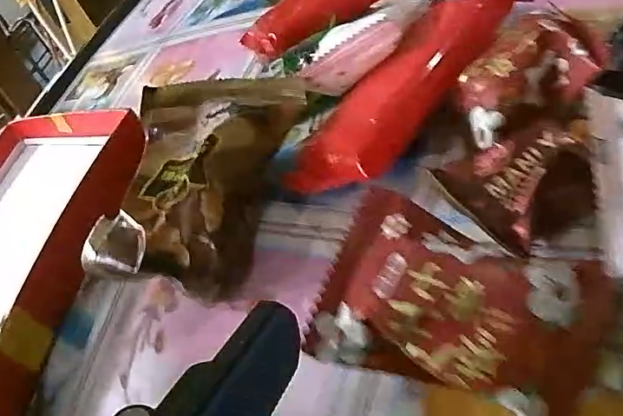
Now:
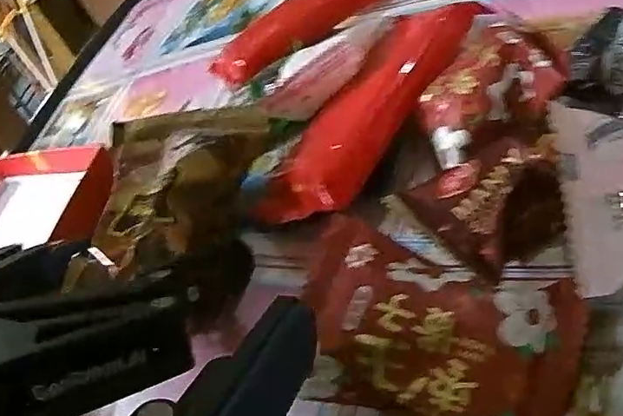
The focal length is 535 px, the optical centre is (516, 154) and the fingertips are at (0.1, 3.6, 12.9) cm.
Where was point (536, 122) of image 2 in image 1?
[569, 107]
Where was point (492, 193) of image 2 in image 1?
[526, 173]
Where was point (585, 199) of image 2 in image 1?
[616, 183]
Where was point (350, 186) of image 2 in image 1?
[385, 160]
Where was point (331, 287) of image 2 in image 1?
[364, 257]
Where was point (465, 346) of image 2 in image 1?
[494, 317]
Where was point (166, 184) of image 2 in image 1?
[201, 151]
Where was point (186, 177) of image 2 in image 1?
[223, 145]
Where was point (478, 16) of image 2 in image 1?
[517, 3]
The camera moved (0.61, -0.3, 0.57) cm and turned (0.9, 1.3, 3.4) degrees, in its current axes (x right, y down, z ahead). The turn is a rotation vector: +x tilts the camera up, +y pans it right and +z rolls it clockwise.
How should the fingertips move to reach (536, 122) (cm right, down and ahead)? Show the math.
Match in image 1: (569, 107)
Lens distortion: small
Corrected for the turn = (569, 107) rotated by (-0.9, -1.3, -3.4) degrees = (554, 113)
Shift in x = 554 − 536 = 18 px
Pixels from centre = 554 − 516 = 38 px
Depth = (focal length × move right − pixels from centre × move ahead) / shift = (535 × 0.61 − 38 × 0.57) / 18 = (326.35 − 21.66) / 18 = 304.69 / 18 = 16.9 cm
Right of the camera = (x − centre x) × depth / focal length = (536 − 516) × 16.9 / 535 = 0.6 cm
Down from the camera = (y − centre y) × depth / focal length = (122 − 154) × 16.9 / 535 = -1.0 cm
From the fingertips = (right, down, depth) − fingertips = (0.6, -1.0, 16.9) − (0.1, 3.6, 12.9) = (0.5, -4.6, 4.0) cm
Between the fingers? no
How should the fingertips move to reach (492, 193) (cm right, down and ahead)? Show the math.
Match in image 1: (526, 173)
Lens distortion: small
Corrected for the turn = (526, 173) rotated by (-0.9, -1.3, -3.4) degrees = (515, 181)
Shift in x = 515 − 492 = 23 px
Pixels from centre = 515 − 516 = -1 px
Depth = (focal length × move right − pixels from centre × move ahead) / shift = (535 × 0.61 − (-1) × 0.57) / 23 = (326.35 − (-0.57)) / 23 = 326.92 / 23 = 14.2 cm
Right of the camera = (x − centre x) × depth / focal length = (492 − 516) × 14.2 / 535 = -0.6 cm
Down from the camera = (y − centre y) × depth / focal length = (193 − 154) × 14.2 / 535 = 1.0 cm
From the fingertips = (right, down, depth) − fingertips = (-0.6, 1.0, 14.2) − (0.1, 3.6, 12.9) = (-0.7, -2.6, 1.3) cm
Between the fingers? no
